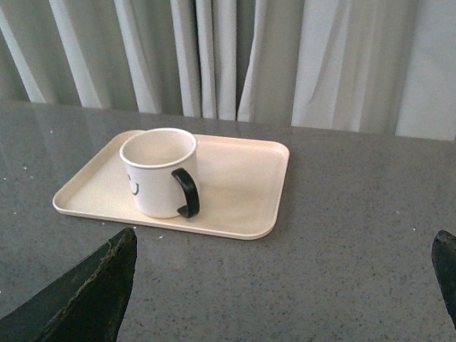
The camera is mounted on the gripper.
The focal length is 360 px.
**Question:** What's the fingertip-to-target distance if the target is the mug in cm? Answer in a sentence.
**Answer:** The mug sits 39.8 centimetres from the gripper's fingertips.

